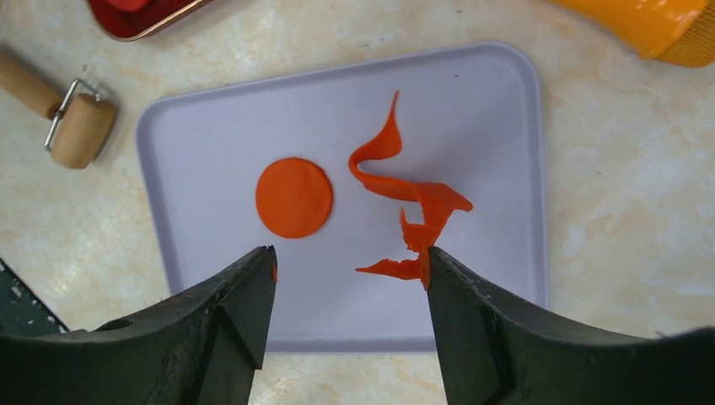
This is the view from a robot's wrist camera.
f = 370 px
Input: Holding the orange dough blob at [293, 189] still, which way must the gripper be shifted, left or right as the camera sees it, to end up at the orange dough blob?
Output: Left.
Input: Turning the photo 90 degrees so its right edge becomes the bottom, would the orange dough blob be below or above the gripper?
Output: Above.
